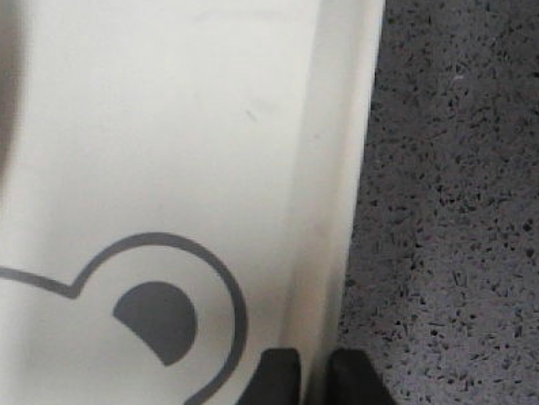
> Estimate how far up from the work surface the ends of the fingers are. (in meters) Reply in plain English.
The fingertips are 0.097 m off the work surface.
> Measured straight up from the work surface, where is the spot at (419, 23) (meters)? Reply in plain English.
Relative to the work surface, the height of the spot at (419, 23) is 0.000 m.
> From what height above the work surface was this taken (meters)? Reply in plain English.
The camera is 0.221 m above the work surface.
